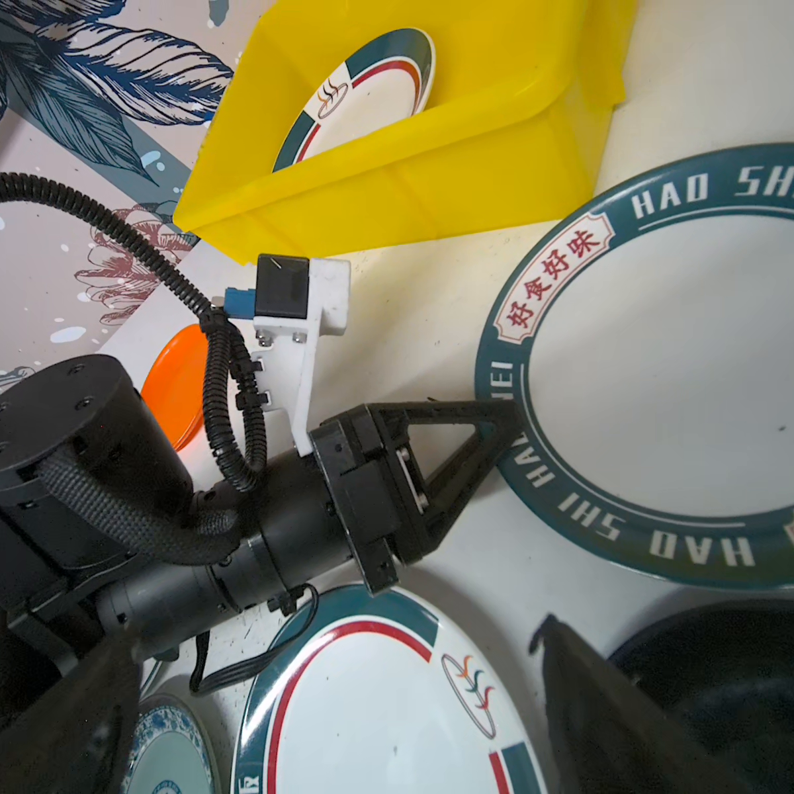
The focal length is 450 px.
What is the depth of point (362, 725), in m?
0.24
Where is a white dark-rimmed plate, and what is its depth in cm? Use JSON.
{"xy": [377, 709], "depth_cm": 23.4}
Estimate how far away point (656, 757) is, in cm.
6.2
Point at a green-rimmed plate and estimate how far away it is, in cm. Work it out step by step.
Position in the image: (730, 345)
Endpoints: (727, 149), (727, 586)
Size in pixels = 586 - 149 = 437 px
True size: about 18.0 cm
Depth = focal length * true size / size in pixels = 450 * 18.0 / 437 = 18.5 cm
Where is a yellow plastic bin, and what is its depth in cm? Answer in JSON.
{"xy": [492, 161], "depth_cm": 24.1}
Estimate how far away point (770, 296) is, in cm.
18.8
